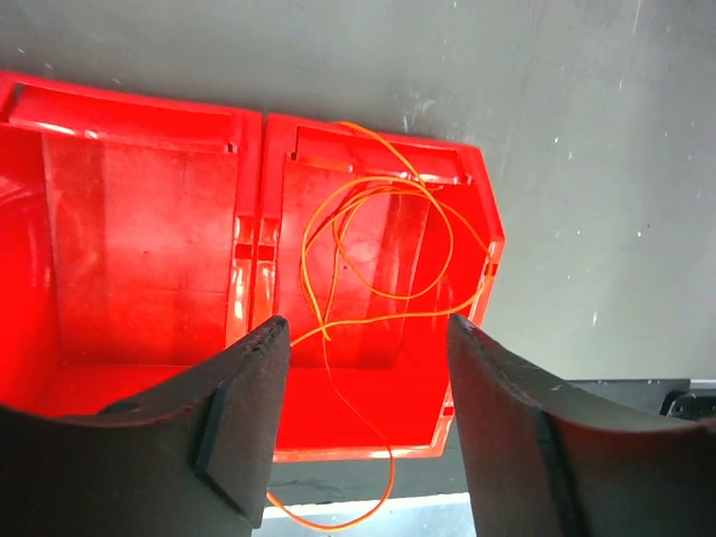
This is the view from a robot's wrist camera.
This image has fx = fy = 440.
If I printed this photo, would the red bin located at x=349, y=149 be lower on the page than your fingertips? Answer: No.
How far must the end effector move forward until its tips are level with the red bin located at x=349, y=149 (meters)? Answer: 0.107 meters or so.
